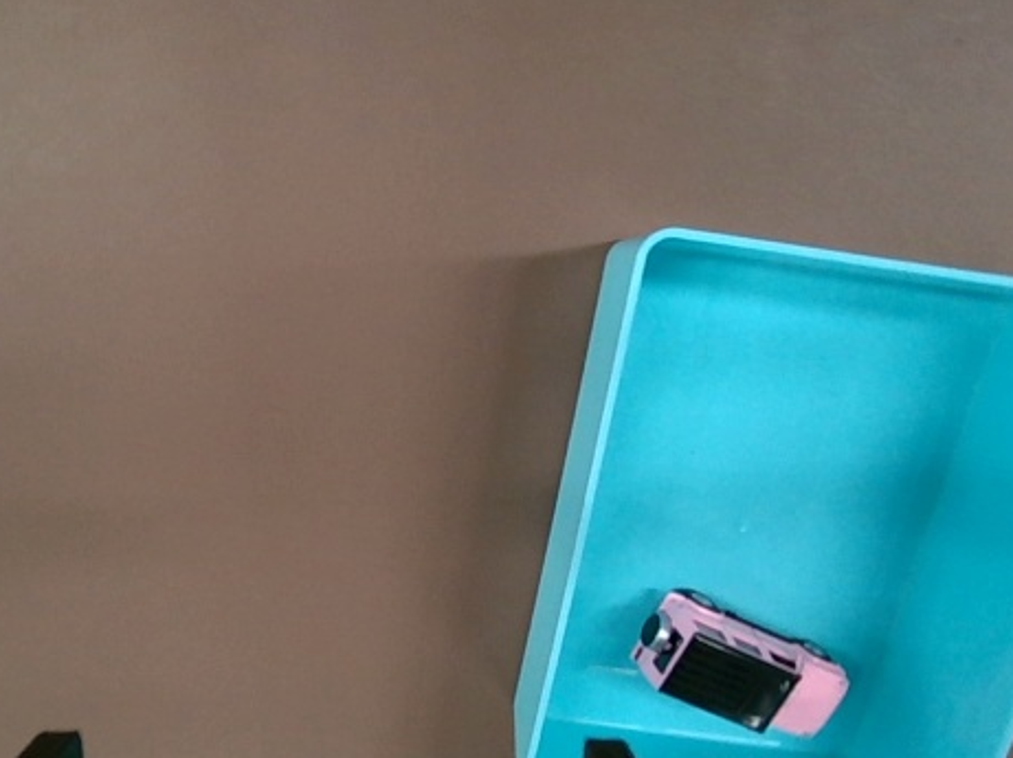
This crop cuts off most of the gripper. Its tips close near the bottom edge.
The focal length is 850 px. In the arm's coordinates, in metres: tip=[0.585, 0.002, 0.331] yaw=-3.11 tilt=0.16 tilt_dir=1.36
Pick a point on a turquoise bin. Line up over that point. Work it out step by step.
Turquoise bin: at (833, 442)
Spot straight below the gripper: (392, 398)
Gap right in the picture ≈ 0.250 m
Gap up in the picture ≈ -0.027 m
Picture right, in the arm's axes = (cos(yaw), sin(yaw)) = (cos(-3.11), sin(-3.11)) = (-1.000, -0.032)
Picture up, in the arm's axes = (-sin(yaw), cos(yaw)) = (0.032, -1.000)
Move = gap right × picture right + gap up × picture up = 0.250 × (-1.000, -0.032) + (-0.027) × (0.032, -1.000) = (-0.251, 0.019) m
Target = tip + move = (0.585, 0.002) + (-0.251, 0.019) = (0.334, 0.021) m
Length of the move = √((-0.251)² + 0.019²) = 0.252 m
Lined up already (within 0.02 m)? 0.252 ≥ 0.02, so no
